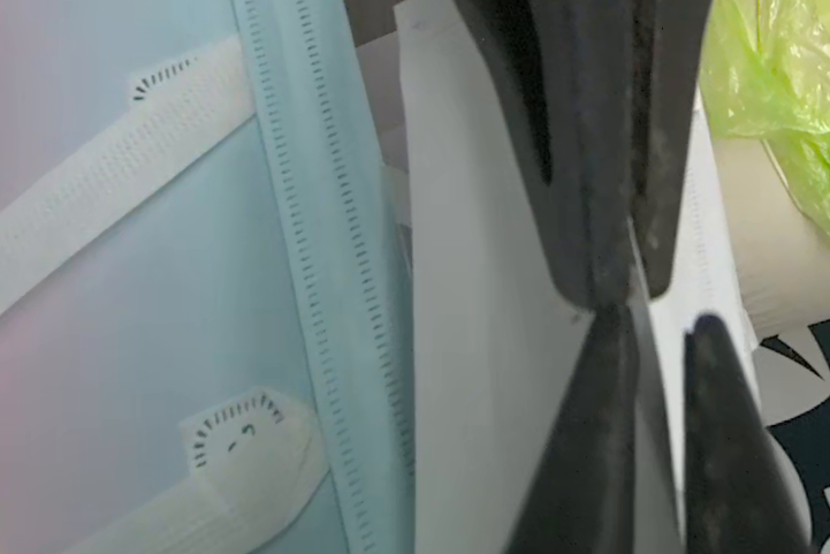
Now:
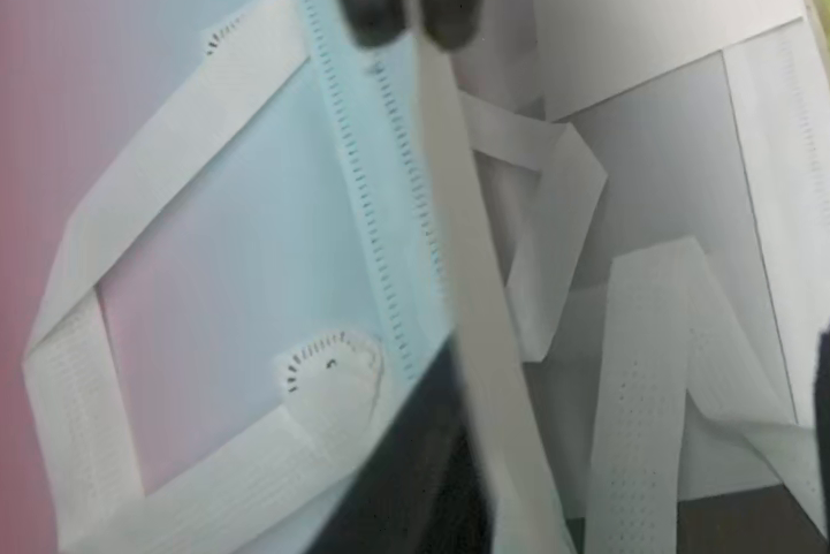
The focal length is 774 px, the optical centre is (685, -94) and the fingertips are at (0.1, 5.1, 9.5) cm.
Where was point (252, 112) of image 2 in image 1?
[182, 166]
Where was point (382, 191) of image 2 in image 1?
[324, 254]
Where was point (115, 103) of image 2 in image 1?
[8, 145]
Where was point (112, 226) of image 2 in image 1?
out of view
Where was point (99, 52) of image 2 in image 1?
out of view
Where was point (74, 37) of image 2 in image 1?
out of view
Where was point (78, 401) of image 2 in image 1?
out of view
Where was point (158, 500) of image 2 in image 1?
out of view
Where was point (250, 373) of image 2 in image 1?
[154, 440]
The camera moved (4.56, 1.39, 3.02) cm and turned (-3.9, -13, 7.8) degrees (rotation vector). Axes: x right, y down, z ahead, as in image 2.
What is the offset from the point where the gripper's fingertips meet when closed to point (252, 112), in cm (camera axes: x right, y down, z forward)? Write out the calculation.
Same point in image 1: (182, 166)
Lens distortion: small
Corrected for the turn = (182, 166) rotated by (3.9, 13, -7.8) degrees = (440, 132)
Disparity in x = 440 − 252 = 188 px
Pixels from centre = 440 − 685 = -245 px
Depth = (focal length × move right − pixels from centre × move ahead) / disparity = (774 × 4.56 − (-245) × 3.02) / 188 = (3529.44 − (-739.9)) / 188 = 4269.34 / 188 = 22.7 cm
Right of the camera ≈ -12.7 cm
Down from the camera ≈ 5.6 cm
From the fingertips = (right, down, depth) − fingertips = (-12.7, 5.6, 22.7) − (0.1, 5.1, 9.5) = (-12.8, 0.5, 13.2) cm
Between the fingers? no
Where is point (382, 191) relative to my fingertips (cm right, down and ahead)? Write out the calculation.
Same point in image 1: (324, 254)
Lens distortion: small
Corrected for the turn = (324, 254) rotated by (3.9, 13, -7.8) degrees = (568, 202)
Disparity in x = 568 − 382 = 186 px
Pixels from centre = 568 − 685 = -117 px
Depth = (focal length × move right − pixels from centre × move ahead) / disparity = (774 × 4.56 − (-117) × 3.02) / 186 = (3529.44 − (-353.34)) / 186 = 3882.78 / 186 = 20.9 cm
Right of the camera ≈ -8.1 cm
Down from the camera ≈ 7.2 cm
From the fingertips = (right, down, depth) − fingertips = (-8.1, 7.2, 20.9) − (0.1, 5.1, 9.5) = (-8.2, 2.1, 11.4) cm
Between the fingers? no
